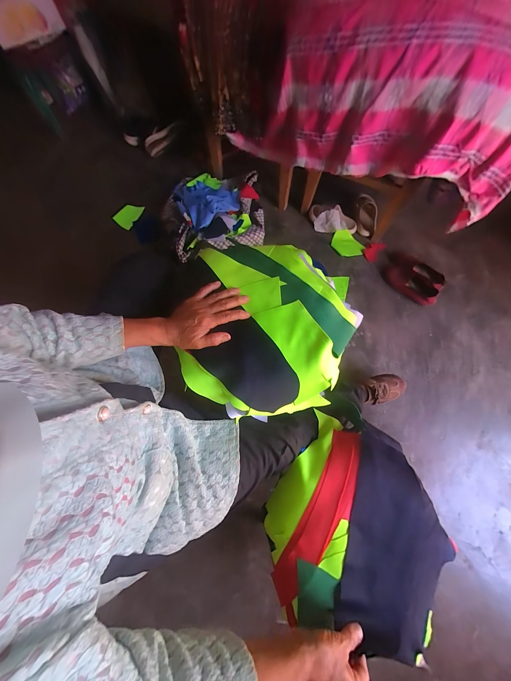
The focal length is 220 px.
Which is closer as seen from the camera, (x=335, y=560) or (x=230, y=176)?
(x=335, y=560)

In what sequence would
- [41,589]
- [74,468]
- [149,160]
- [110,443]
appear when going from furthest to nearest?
[149,160]
[110,443]
[74,468]
[41,589]

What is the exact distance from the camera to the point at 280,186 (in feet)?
2.806

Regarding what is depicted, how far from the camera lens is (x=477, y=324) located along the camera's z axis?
85.9 centimetres

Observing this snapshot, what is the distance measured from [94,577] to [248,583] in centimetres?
72.0

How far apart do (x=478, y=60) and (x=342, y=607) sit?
3.446ft

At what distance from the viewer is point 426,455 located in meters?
0.757

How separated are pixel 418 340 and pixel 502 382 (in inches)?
12.72

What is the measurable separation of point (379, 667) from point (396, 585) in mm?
590

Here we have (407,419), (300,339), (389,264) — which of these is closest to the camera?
(300,339)

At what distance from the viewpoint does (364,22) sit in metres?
0.456

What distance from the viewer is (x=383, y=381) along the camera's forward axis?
2.414 feet

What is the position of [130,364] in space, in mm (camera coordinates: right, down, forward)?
(-241, 47, 430)

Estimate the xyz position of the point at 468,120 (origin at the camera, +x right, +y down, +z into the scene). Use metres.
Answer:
(0.461, -0.477, 0.481)

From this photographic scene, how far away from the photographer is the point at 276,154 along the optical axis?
2.448ft

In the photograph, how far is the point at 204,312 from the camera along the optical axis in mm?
396

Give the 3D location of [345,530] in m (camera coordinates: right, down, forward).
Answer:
(0.174, 0.368, 0.430)

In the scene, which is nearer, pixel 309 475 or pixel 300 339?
pixel 300 339

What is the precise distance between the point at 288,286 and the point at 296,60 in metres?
0.566

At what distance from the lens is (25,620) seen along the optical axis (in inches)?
5.87

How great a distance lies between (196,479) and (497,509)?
3.244ft

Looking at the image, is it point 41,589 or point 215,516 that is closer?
point 41,589

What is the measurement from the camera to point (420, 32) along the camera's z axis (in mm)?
433
